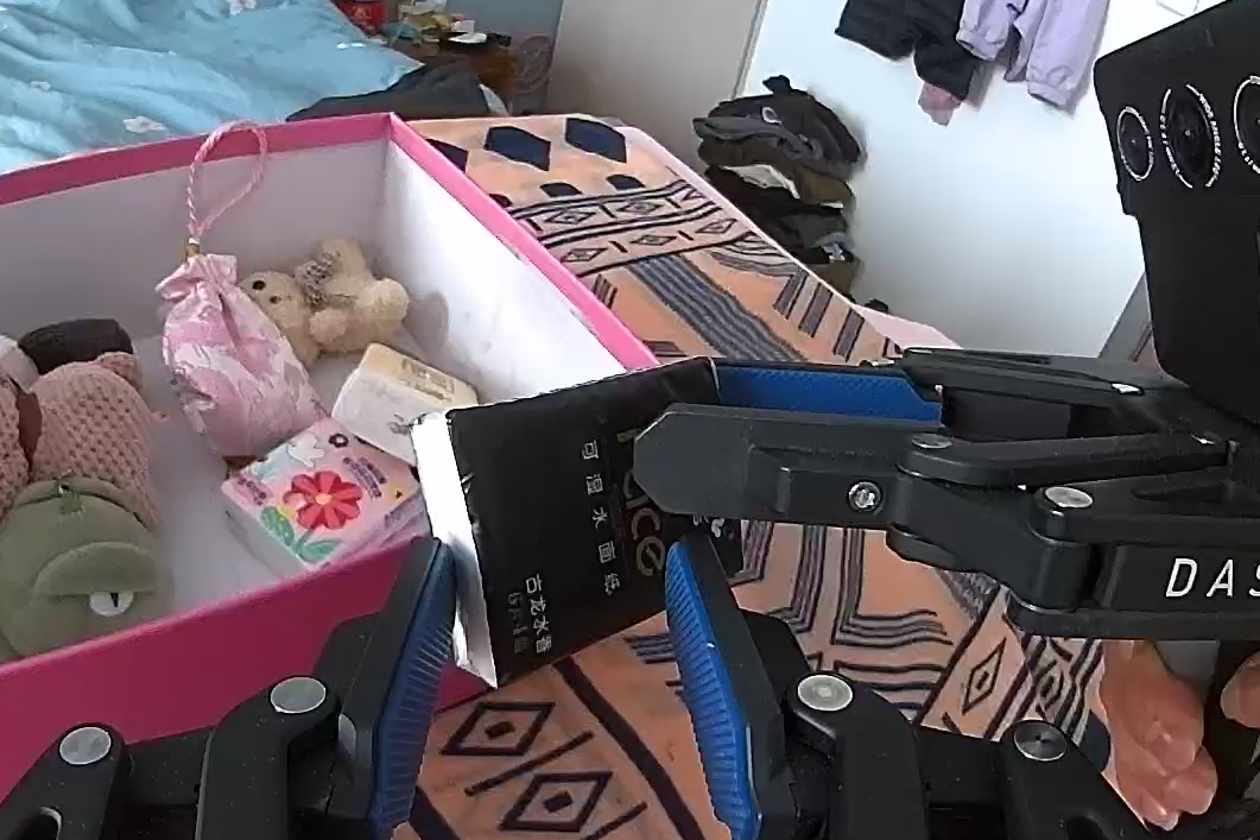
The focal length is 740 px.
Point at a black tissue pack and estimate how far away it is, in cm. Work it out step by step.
Position in the image: (562, 509)
Opposite edges: (559, 390), (614, 633)
Size in pixels = √((614 − 559)² + (633 − 390)²) = 249 px
Physical size ≈ 4.5 cm
Distance from the camera = focal length × physical size / size in pixels = 740 × 4.5 / 249 = 13.4 cm
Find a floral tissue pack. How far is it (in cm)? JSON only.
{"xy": [318, 497], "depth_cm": 25.4}
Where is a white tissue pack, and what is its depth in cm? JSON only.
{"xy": [401, 393], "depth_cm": 25.4}
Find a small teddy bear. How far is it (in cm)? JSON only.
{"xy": [324, 292], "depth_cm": 34.0}
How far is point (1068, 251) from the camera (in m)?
1.24
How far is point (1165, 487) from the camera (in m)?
0.08
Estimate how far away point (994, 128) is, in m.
1.31
